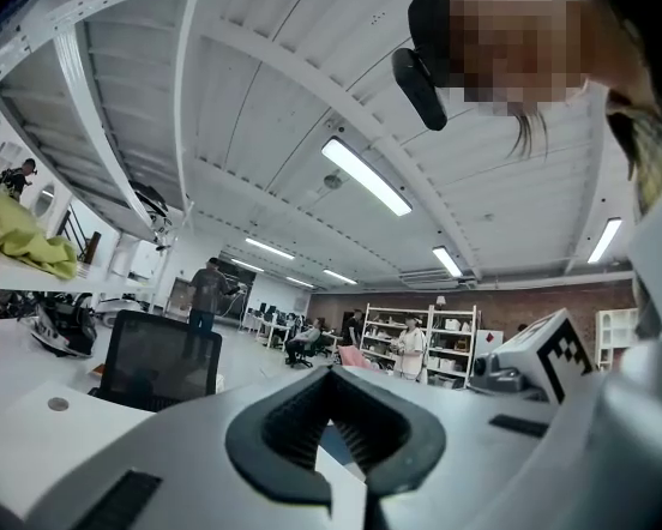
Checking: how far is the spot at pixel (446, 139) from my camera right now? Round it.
55in

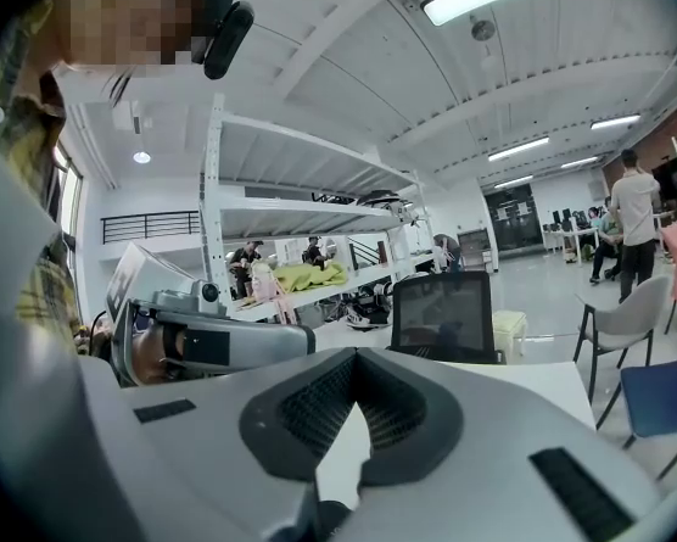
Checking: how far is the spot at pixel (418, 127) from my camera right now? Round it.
82in

